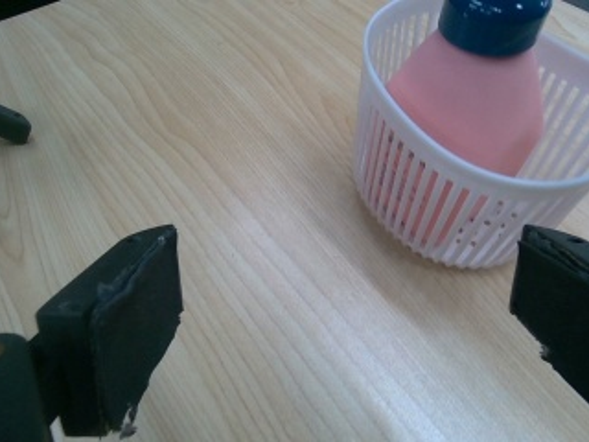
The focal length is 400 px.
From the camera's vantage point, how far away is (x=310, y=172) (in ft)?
0.892

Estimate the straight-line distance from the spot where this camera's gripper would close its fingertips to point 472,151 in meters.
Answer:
0.090

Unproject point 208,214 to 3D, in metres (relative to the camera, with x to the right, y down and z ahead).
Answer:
(-0.054, -0.004, 0.259)

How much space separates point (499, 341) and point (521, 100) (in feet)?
0.390

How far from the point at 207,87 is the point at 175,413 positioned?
24.5 cm

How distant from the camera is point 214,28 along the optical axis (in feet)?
1.245

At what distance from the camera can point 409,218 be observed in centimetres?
20.2

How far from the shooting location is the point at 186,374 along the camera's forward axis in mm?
204

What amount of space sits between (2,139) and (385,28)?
0.961 ft

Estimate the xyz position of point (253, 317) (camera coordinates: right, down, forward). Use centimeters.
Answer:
(-2.2, 5.2, 21.8)

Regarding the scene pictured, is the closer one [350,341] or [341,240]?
[350,341]

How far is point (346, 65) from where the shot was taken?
1.097ft

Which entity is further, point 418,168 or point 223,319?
point 223,319

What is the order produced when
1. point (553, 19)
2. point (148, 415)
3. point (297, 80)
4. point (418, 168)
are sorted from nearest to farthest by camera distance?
1. point (418, 168)
2. point (148, 415)
3. point (297, 80)
4. point (553, 19)

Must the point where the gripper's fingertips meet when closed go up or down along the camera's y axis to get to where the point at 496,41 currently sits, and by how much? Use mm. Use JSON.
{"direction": "up", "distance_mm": 73}

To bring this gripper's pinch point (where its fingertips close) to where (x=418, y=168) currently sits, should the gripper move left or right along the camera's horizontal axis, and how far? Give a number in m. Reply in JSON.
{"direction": "right", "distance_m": 0.040}

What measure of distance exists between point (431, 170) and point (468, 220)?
32 millimetres

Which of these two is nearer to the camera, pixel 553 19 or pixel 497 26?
pixel 497 26

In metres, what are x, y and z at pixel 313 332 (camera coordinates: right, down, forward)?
(0.010, 0.059, 0.211)

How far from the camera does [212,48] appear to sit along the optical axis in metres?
0.362

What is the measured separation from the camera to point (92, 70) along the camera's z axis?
0.354 m

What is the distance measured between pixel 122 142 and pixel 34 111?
93 millimetres

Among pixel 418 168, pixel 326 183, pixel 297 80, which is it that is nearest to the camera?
pixel 418 168

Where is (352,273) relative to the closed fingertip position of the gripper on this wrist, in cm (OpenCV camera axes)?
(2.0, 2.4, 11.6)

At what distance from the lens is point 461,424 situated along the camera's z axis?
0.593 ft

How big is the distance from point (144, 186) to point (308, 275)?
13.1 centimetres

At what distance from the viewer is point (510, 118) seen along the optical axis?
0.162 meters
